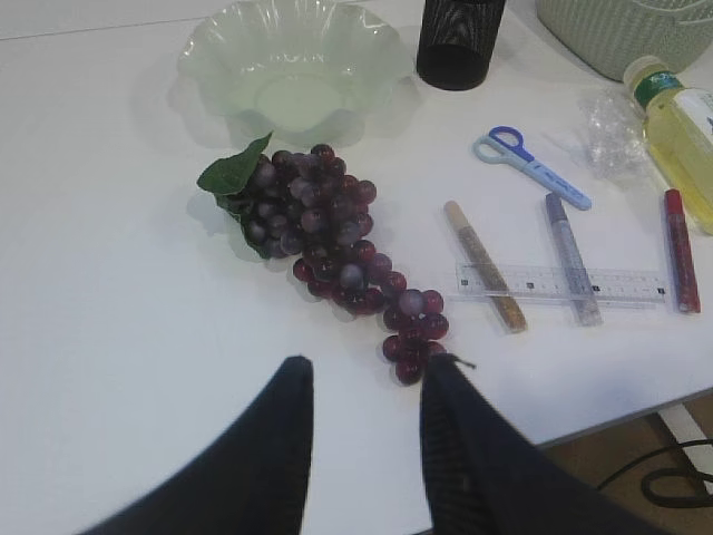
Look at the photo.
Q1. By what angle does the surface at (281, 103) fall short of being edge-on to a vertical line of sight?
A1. 90°

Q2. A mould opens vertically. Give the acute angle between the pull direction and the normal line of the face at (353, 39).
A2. 49°

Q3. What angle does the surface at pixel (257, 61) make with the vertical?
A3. 45°

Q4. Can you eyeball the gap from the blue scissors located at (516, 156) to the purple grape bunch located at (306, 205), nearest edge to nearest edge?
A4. 6.0 inches

